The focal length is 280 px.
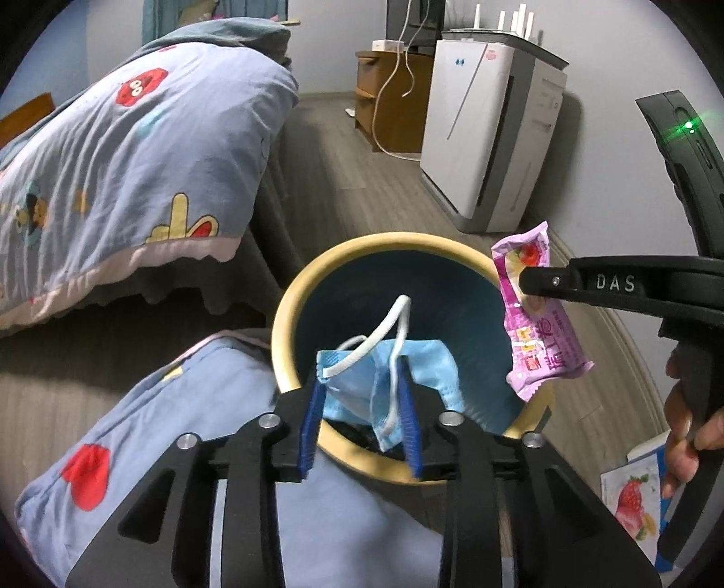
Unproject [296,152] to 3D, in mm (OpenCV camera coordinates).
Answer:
(-305, -679, 1142)

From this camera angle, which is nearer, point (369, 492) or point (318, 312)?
point (369, 492)

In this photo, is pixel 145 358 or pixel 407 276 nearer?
pixel 407 276

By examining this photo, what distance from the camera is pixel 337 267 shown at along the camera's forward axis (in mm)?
291

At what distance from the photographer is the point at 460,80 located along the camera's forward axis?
559mm

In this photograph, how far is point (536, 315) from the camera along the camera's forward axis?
0.533 feet

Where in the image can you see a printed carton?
(633, 502)

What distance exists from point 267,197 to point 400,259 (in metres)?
0.21

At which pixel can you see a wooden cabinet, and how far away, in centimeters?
(388, 100), 95.9 centimeters

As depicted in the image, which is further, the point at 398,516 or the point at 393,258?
the point at 393,258

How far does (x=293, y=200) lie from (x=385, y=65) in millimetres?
716

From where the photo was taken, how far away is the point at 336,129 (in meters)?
1.42

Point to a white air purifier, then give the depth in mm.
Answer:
(488, 135), 551 mm

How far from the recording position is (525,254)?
174mm

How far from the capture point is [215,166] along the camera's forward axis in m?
0.18

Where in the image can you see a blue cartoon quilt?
(117, 149)

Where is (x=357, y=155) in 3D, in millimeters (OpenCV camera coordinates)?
(-23, -636, 1124)

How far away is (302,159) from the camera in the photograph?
108.1 cm

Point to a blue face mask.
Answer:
(430, 366)

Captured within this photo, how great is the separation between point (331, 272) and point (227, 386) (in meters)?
0.15

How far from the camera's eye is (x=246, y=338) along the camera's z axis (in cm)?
28.7

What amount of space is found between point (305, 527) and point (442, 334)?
318 mm

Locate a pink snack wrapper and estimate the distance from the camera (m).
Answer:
(538, 325), 0.162 m
